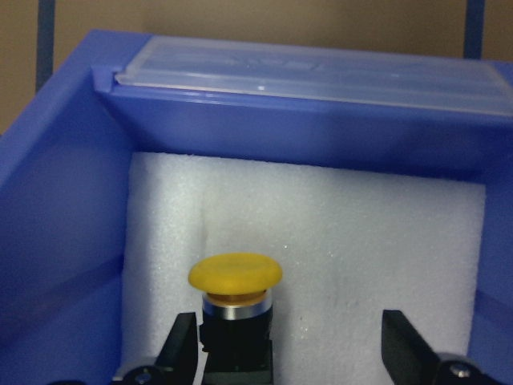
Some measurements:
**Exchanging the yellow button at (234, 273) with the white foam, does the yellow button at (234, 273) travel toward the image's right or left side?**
right

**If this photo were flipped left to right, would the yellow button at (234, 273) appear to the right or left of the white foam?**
right

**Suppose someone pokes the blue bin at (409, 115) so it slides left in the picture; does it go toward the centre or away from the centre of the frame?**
toward the centre

